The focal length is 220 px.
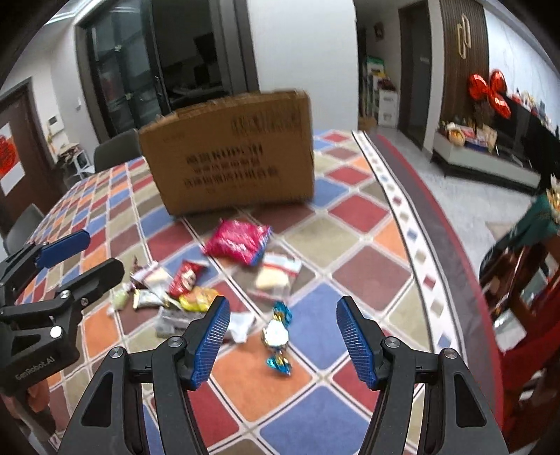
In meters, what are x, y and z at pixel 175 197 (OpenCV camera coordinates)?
(-0.159, -0.065, 0.286)

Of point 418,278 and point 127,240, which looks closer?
point 418,278

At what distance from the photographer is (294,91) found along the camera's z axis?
300 mm

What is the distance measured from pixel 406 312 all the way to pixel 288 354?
0.117m

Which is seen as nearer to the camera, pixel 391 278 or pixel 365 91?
pixel 391 278

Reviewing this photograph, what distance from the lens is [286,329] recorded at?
6.61 inches

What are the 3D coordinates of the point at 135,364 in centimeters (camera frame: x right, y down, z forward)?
(-6.0, 4.9, 6.1)

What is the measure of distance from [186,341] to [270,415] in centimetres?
11.4

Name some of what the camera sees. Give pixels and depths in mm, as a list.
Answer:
- pink bag [240, 242]: 238 mm
- blue-and-gold wrapped candy [277, 334]: 164 mm
- open cardboard box [231, 154]: 245 mm

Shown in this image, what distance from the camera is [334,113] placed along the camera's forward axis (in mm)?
1123

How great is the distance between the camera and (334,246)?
0.243 m

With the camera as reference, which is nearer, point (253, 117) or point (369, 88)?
point (253, 117)

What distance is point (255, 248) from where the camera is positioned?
9.30 inches

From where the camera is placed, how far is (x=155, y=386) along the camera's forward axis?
50 millimetres

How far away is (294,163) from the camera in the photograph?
25.6cm

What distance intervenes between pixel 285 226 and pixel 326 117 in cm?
117.8

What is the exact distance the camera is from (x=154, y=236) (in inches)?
11.57

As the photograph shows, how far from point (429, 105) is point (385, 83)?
1196mm
